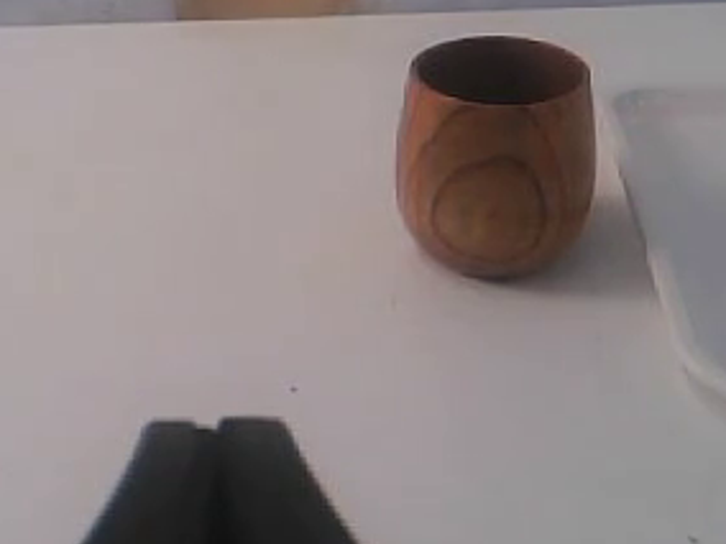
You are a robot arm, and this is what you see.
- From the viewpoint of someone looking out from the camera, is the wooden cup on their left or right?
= right
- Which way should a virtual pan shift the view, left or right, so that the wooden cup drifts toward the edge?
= left
